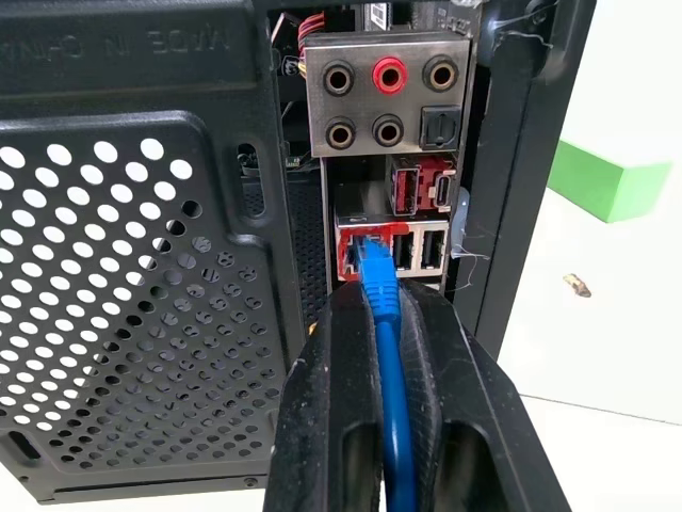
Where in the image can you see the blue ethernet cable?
(388,395)

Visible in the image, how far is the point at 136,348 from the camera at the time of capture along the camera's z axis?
130mm

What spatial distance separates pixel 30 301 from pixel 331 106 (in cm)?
9.8

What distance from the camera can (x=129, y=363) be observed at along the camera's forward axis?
13.4 centimetres

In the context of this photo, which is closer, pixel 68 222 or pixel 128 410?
pixel 68 222

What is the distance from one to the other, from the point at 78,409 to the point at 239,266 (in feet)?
0.283

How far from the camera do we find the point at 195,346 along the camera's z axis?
0.432ft

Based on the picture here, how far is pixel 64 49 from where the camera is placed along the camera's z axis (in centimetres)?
8.2

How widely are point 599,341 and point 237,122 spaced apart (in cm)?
25.4

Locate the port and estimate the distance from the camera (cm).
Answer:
[355,253], 10.9 cm

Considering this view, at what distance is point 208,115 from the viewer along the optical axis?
0.092m

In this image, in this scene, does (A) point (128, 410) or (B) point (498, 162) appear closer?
(B) point (498, 162)

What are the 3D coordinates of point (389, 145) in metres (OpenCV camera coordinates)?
(0.013, -0.027, 0.102)

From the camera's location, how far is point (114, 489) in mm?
176

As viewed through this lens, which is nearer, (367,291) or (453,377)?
(453,377)

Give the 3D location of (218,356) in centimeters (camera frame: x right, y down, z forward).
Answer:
(-3.8, 3.2, 13.5)

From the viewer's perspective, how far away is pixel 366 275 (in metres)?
0.097

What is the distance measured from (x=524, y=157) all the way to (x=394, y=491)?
0.083 m

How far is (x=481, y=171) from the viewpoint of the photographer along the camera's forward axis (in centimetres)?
10.7
